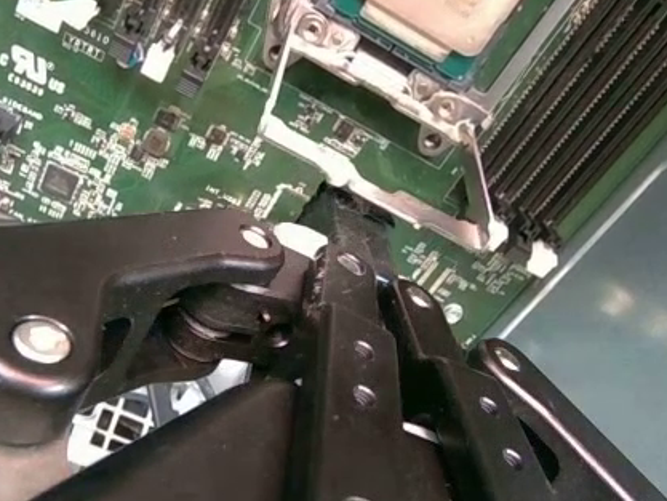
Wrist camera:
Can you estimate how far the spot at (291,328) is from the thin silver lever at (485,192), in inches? 4.1 inches
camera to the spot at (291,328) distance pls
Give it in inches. 4.6 inches
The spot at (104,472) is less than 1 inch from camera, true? Nope
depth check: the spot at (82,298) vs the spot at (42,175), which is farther The spot at (42,175)
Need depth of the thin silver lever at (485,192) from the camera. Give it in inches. 7.8 inches
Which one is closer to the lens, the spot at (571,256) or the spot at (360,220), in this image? The spot at (360,220)
